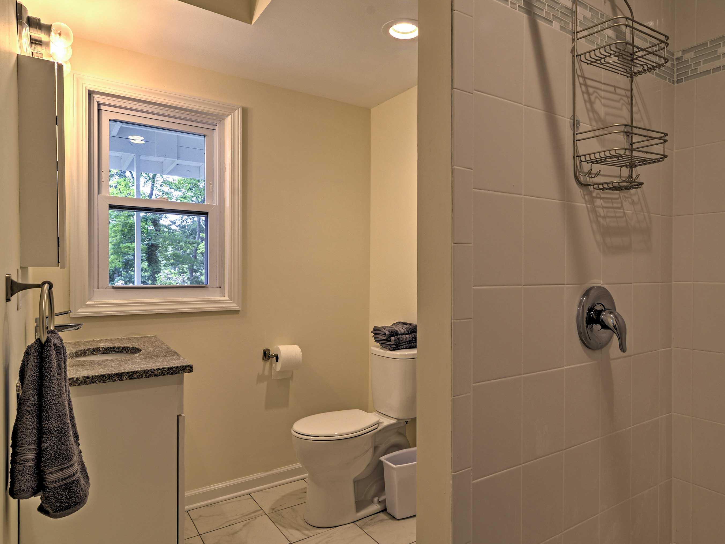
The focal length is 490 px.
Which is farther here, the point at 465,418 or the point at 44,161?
the point at 44,161

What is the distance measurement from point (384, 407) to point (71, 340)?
5.02 feet

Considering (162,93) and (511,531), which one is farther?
(162,93)

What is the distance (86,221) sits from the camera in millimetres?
2419

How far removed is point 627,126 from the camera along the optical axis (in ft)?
3.56

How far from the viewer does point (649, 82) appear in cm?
140

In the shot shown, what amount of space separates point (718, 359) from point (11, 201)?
1903 millimetres

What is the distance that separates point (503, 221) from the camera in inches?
41.5

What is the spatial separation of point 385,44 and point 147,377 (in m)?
1.75

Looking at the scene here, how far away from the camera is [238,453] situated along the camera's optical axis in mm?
2798

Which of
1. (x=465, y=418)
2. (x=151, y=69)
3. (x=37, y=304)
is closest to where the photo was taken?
(x=465, y=418)

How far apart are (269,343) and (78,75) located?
161 cm

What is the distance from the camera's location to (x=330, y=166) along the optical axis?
3076mm

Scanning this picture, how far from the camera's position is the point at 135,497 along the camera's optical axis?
5.51 feet

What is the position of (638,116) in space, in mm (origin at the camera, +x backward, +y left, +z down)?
(-1362, -798, -449)

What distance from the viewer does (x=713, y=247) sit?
138cm

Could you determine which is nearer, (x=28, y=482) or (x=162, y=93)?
(x=28, y=482)

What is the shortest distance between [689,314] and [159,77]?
8.43ft

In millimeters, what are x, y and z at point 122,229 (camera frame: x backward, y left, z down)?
(-2589, 1195, -214)

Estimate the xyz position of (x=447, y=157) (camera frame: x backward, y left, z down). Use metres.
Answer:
(-0.99, -0.17, -0.23)

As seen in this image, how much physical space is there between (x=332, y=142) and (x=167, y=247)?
1.14 m

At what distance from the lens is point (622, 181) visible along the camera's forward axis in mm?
1180

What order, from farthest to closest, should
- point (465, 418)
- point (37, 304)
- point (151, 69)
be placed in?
1. point (151, 69)
2. point (37, 304)
3. point (465, 418)
